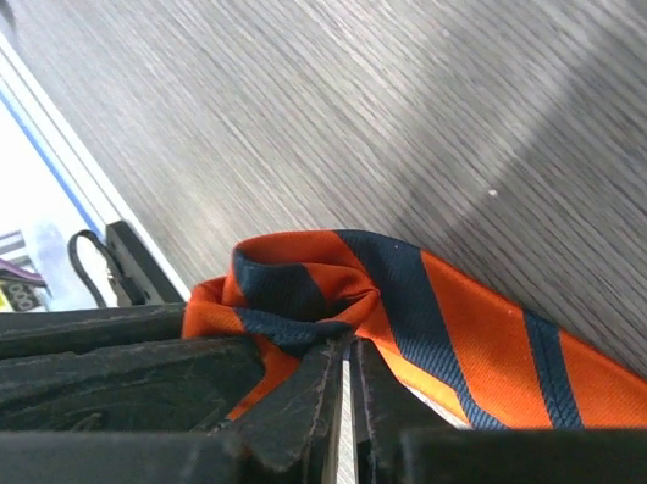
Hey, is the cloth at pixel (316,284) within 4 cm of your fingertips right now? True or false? True
